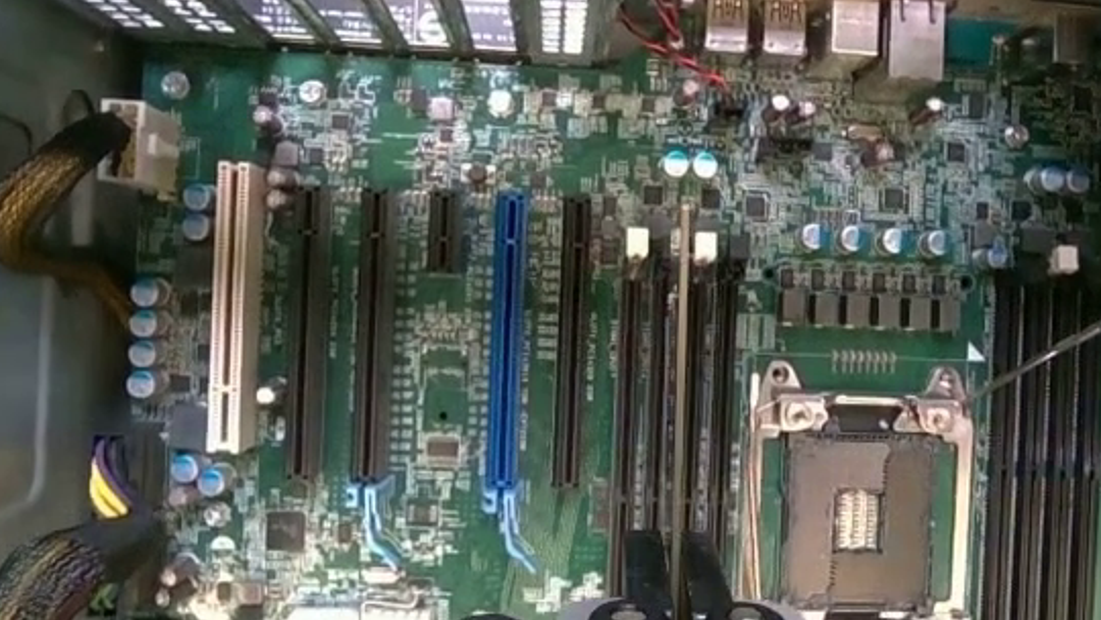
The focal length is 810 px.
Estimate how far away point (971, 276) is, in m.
0.266
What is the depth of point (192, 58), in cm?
24.8
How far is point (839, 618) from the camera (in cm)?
26.0
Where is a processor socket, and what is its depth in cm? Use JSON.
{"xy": [855, 498], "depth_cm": 26.1}
